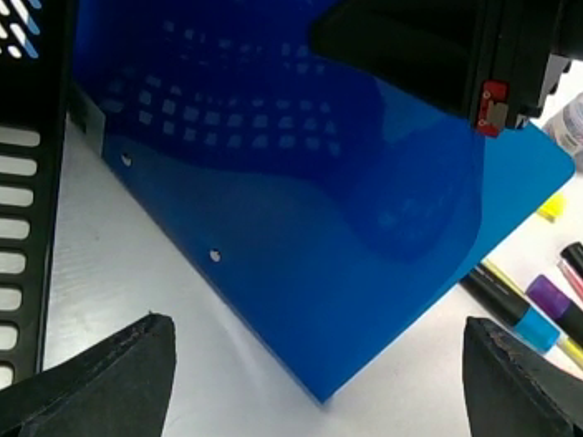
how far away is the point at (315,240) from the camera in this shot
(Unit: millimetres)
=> 345
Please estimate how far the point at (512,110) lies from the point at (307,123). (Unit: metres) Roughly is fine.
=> 0.13
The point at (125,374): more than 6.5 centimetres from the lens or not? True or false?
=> true
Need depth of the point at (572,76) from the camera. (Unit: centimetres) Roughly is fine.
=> 76
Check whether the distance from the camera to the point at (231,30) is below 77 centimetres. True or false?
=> true
